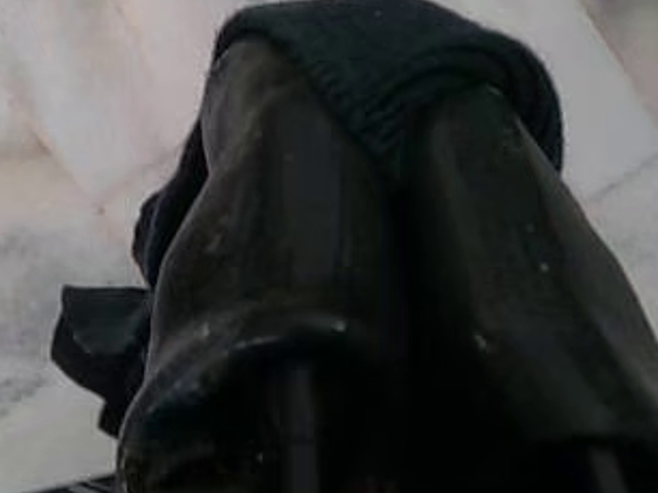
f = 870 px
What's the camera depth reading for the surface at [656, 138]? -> That's 92.4cm.
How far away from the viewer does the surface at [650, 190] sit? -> It's 90.9cm away.
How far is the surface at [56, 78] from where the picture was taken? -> It's about 87.7cm away.
